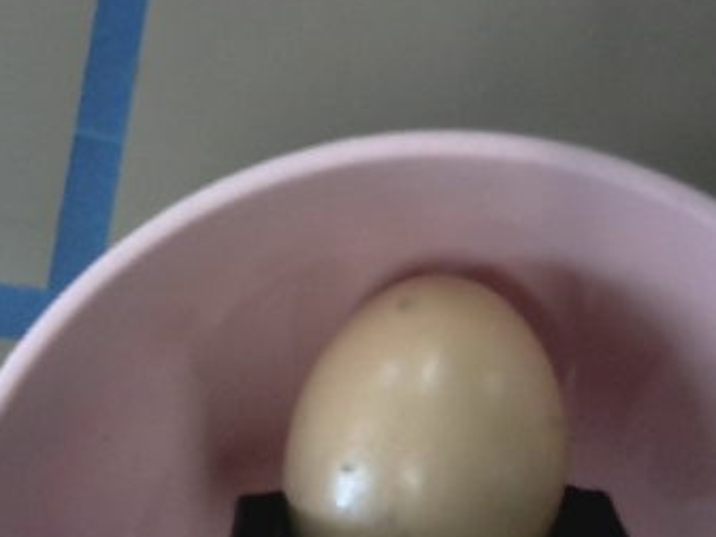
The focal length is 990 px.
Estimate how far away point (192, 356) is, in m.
0.155
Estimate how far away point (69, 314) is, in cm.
13.2
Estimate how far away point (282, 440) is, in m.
0.171
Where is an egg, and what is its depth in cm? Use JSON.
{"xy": [429, 433], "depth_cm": 13.5}
